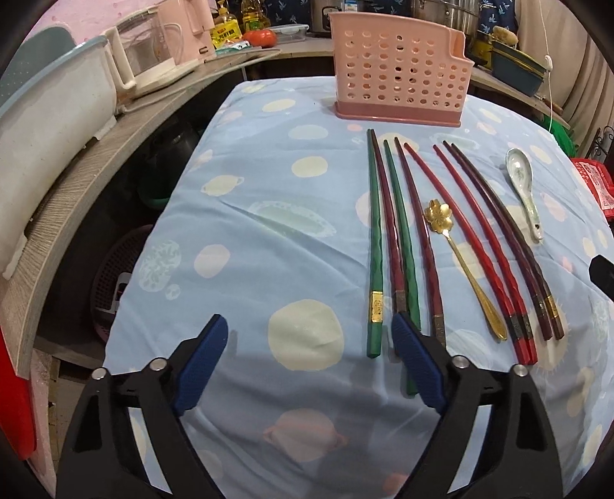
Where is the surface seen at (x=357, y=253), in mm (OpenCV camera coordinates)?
(34, 3, 159)

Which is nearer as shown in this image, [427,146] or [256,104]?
[427,146]

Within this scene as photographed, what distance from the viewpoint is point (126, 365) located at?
0.127 metres

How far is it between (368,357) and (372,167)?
0.533ft

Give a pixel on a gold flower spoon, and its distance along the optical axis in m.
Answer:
(460,264), 0.146 m

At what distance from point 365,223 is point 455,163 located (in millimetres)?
142

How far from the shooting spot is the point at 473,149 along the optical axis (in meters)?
0.218

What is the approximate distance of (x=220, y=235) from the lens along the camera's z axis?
0.592ft

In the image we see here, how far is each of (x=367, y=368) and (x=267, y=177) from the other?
18.1 cm

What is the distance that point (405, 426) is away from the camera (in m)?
0.095

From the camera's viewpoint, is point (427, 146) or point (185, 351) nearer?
point (185, 351)

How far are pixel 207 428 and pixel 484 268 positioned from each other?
0.218 metres

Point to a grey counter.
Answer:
(88,184)

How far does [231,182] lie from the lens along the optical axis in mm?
216

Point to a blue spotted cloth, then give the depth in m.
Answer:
[268, 214], 0.186 m

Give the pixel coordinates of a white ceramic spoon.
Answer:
[524, 188]

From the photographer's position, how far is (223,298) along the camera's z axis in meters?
0.151

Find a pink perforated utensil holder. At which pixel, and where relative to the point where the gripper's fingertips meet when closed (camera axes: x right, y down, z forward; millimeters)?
(399, 73), offset (108, -240, 73)

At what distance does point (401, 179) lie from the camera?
0.197m

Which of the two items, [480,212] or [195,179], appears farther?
[195,179]

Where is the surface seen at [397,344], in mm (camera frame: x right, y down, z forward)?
(44, 46, 103)

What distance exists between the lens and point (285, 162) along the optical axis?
8.82 inches
